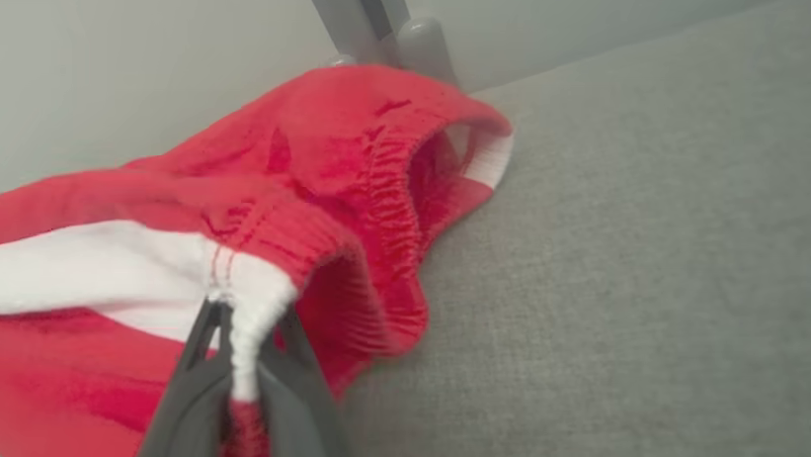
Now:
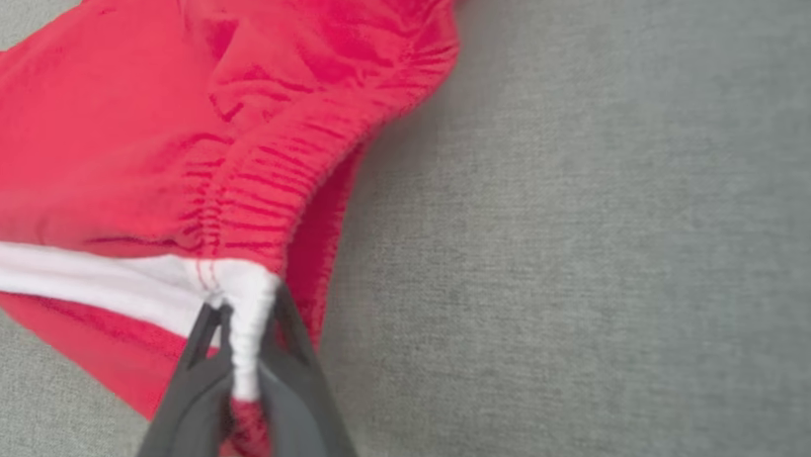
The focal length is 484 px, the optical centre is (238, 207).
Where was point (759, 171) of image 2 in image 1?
out of view
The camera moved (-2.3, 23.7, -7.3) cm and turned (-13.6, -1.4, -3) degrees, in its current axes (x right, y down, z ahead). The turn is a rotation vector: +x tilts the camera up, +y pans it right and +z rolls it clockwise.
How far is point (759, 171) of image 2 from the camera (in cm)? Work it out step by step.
In image 1: out of view, so can't triangulate
Estimated depth ≈ 9.7 cm
